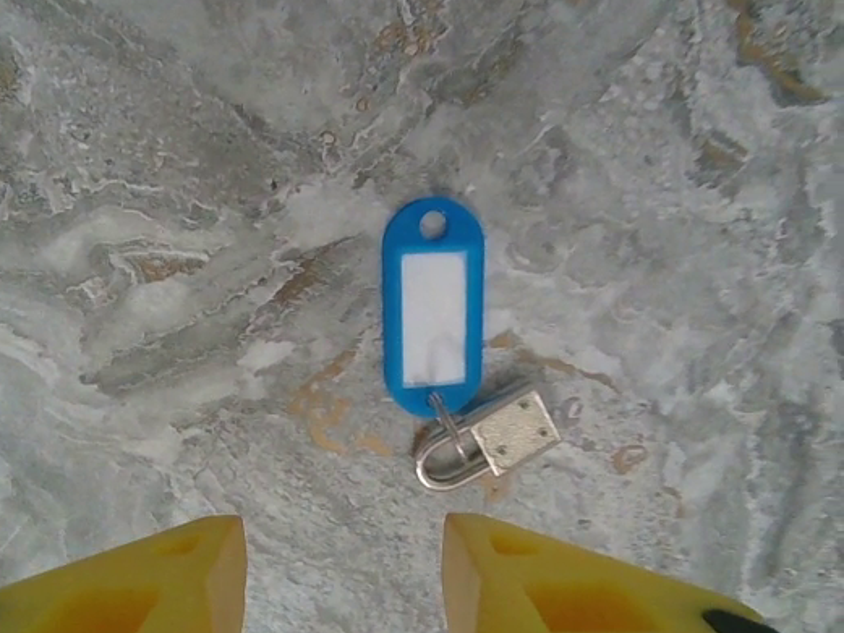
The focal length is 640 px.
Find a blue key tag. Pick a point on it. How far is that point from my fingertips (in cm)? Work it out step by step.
Where the fingertips would meet: at (342, 550), depth: about 9.3 cm
Blue key tag: at (431, 238), depth: about 13.7 cm
Forward = object depth - fingertip depth = 13.7 - 9.3 = 4.4 cm
Right of the fingertips: about 2.0 cm
Down from the fingertips: about -5.1 cm
Straight-line distance = sqrt(forward^2 + right^2 + down^2) = sqrt(4.4^2 + 2.0^2 + (-5.1)^2) = 7.0 cm
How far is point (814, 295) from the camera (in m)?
0.151
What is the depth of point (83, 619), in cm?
7.1
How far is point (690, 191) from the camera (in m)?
0.142
